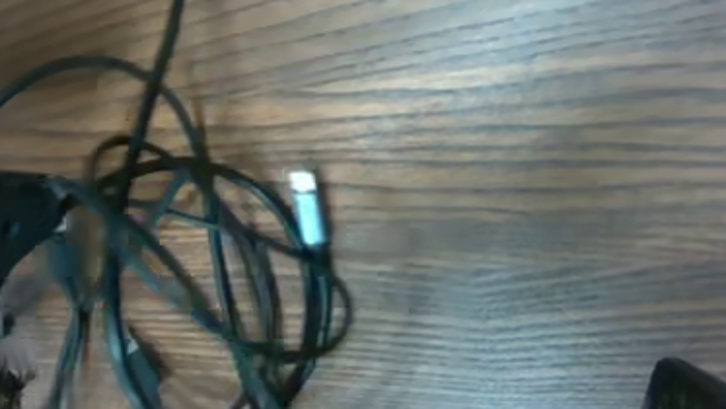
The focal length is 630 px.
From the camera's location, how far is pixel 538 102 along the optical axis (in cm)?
21.5

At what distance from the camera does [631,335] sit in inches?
8.81

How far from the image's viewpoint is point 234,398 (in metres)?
0.279

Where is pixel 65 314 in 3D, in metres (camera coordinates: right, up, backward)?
(-0.141, -0.052, -0.297)

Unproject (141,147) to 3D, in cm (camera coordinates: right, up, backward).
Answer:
(-9.4, 2.5, -26.5)

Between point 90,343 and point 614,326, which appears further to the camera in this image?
point 90,343

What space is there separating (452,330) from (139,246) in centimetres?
13.9

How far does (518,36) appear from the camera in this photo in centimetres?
21.2

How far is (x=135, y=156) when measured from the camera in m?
0.266

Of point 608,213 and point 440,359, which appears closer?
point 608,213

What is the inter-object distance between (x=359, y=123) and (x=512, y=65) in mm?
59

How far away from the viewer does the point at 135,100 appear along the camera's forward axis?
262mm

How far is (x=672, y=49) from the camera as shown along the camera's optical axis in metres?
0.200

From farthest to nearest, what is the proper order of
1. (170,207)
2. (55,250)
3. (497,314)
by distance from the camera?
1. (55,250)
2. (170,207)
3. (497,314)

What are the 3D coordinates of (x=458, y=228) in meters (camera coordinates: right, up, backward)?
(0.035, -0.008, -0.233)

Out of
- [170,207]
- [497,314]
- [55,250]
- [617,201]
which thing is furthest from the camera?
[55,250]

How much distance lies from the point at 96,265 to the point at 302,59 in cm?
13.8

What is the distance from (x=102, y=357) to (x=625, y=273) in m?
0.230

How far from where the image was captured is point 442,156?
22.9 centimetres

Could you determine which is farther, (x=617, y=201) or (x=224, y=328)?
(x=224, y=328)

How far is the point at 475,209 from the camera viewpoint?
230mm

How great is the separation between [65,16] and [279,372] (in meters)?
0.178

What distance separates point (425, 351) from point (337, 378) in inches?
1.55
